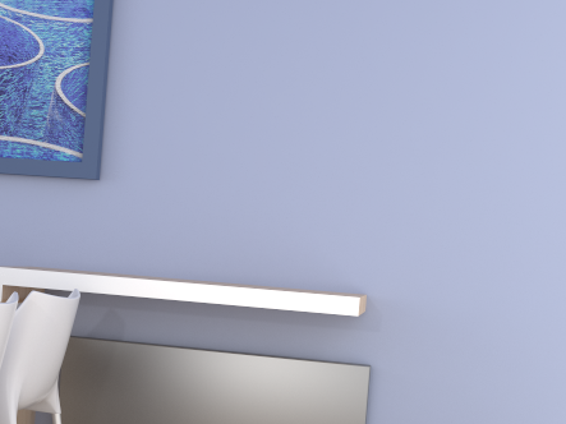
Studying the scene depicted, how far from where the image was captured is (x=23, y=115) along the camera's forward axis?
4324 mm

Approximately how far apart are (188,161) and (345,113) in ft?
2.00

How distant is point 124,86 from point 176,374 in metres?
1.12

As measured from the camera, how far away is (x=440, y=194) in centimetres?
419

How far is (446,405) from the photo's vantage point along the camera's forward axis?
13.6ft

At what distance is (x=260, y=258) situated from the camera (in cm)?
425

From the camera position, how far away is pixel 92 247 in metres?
4.33

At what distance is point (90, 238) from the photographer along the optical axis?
4.34m

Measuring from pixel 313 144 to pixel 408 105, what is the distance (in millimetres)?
366

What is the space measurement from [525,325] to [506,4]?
44.8 inches

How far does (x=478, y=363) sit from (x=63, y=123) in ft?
5.84

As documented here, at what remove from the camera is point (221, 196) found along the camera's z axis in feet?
14.0

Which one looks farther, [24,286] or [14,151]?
[14,151]

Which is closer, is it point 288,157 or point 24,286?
point 24,286

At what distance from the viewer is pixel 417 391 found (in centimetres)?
416

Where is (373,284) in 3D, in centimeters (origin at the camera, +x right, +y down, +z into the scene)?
(33, 27, 420)

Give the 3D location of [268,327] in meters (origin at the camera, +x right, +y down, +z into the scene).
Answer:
(-0.05, 0.43, 4.24)

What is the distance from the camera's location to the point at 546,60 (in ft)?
13.7

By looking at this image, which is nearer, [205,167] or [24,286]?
[24,286]

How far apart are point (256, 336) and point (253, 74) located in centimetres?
98

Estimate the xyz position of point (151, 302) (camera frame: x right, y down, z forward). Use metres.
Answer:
(-0.50, 0.34, 4.29)
